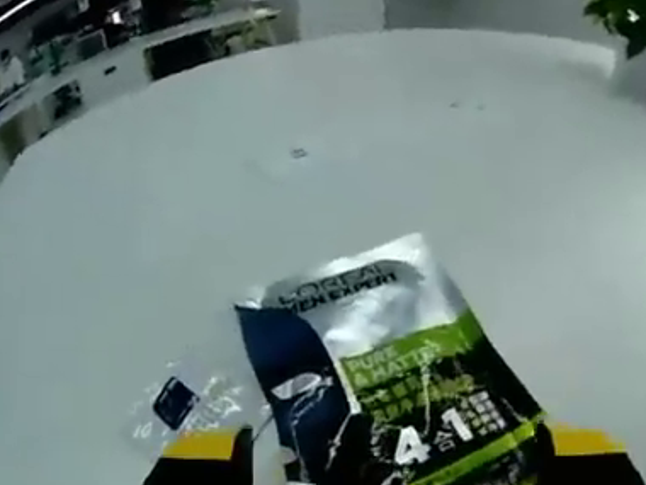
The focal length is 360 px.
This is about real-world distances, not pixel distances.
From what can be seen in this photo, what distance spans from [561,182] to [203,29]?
2274 mm

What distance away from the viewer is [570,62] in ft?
2.225

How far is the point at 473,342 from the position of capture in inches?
6.30

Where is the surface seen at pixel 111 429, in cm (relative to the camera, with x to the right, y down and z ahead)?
(-11.6, 9.2, 14.6)

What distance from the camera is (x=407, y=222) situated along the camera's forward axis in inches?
9.27

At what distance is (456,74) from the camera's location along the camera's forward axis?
1.652 ft

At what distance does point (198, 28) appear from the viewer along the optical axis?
74.94 inches

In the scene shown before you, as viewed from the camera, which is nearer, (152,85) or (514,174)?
(514,174)

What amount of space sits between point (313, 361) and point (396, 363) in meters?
0.039

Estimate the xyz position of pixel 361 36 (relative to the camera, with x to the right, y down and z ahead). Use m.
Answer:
(0.074, -0.510, 0.785)

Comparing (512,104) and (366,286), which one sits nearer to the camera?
(366,286)

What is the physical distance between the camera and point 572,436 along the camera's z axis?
73mm

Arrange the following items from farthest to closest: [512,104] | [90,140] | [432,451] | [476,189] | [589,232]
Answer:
[90,140] > [512,104] > [476,189] > [589,232] > [432,451]

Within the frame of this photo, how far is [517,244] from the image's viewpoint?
8.28 inches

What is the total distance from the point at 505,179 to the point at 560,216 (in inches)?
2.27

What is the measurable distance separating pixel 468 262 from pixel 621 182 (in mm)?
221

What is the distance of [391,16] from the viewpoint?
2732mm

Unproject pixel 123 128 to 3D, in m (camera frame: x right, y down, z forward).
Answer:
(-0.316, -0.180, 0.479)

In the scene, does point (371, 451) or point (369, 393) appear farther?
point (369, 393)

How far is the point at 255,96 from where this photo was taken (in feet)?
1.546

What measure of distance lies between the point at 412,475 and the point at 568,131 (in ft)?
1.341

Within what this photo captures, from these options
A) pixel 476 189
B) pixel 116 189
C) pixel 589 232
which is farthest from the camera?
pixel 116 189

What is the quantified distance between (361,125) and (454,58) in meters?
0.378
